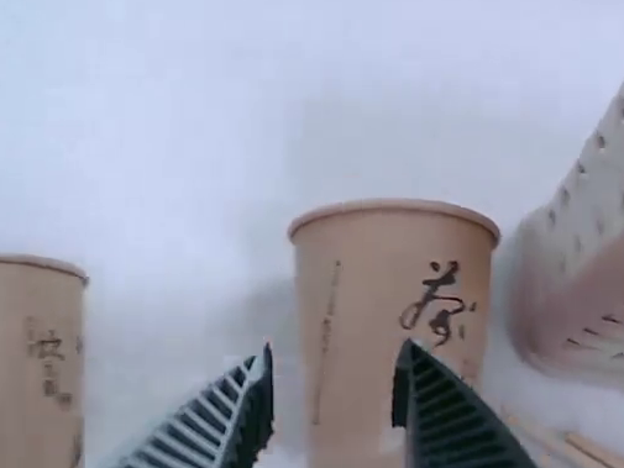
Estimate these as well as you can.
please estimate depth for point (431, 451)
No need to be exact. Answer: It's about 9 centimeters away.
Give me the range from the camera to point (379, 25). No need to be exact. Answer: Roughly 28 centimeters.
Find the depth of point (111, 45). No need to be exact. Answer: Point (111, 45) sits about 29 centimeters away.
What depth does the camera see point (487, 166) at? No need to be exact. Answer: It's roughly 24 centimeters from the lens.
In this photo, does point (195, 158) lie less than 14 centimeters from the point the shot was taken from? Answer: Nope.
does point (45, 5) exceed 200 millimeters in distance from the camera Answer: Yep.
